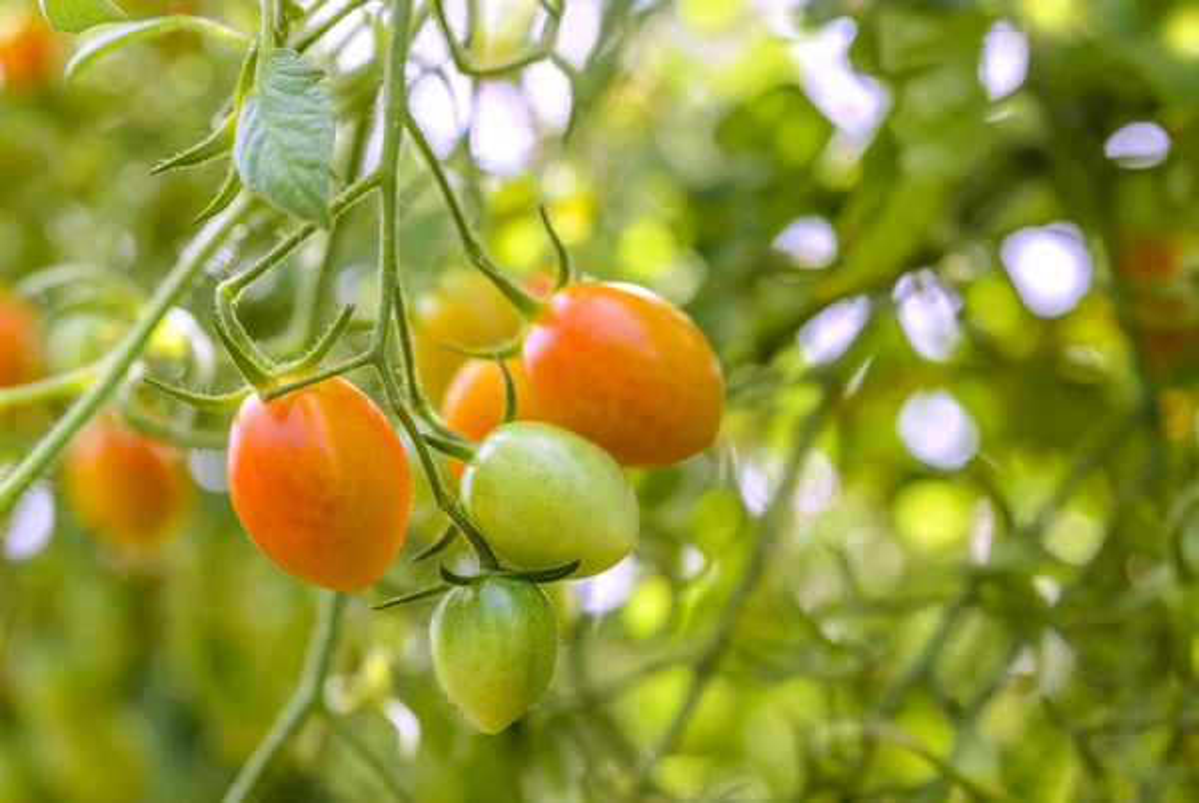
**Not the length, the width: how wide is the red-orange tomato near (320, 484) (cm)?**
3.4cm

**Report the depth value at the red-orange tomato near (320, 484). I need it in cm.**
41.1cm

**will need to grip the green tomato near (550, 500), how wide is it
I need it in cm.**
2.8cm

